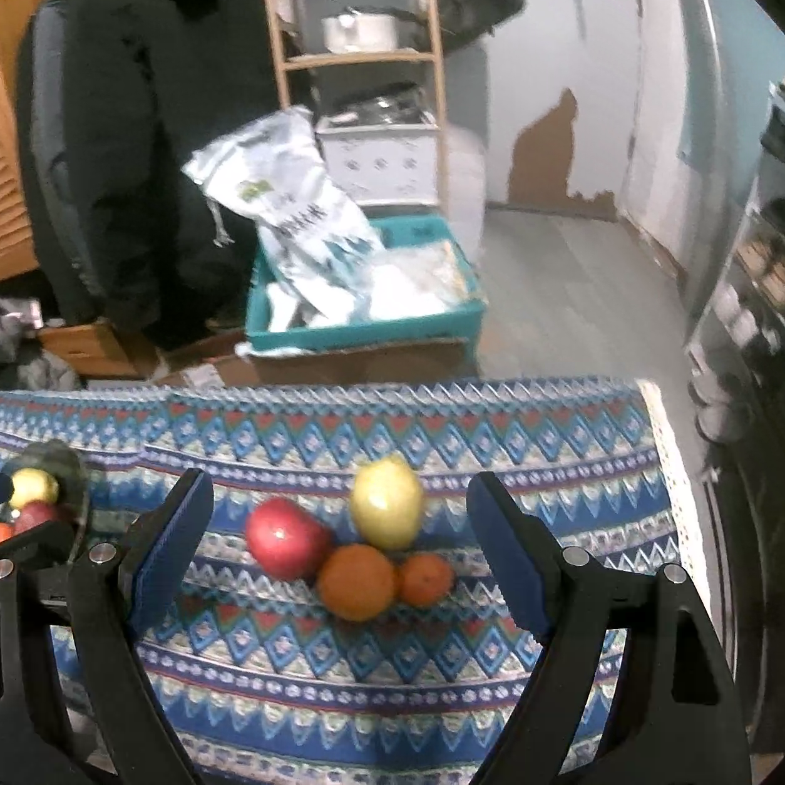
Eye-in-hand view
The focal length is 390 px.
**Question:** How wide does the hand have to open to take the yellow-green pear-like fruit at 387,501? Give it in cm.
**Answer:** 6.3 cm

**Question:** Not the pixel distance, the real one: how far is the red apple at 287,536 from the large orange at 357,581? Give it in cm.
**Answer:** 6.5 cm

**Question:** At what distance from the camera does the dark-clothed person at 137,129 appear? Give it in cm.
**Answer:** 44.5 cm

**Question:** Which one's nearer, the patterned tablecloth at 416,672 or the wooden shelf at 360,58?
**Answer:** The patterned tablecloth

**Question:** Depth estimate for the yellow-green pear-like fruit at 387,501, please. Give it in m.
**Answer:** 0.295 m

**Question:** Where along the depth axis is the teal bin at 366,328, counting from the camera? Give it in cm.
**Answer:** 53.5 cm

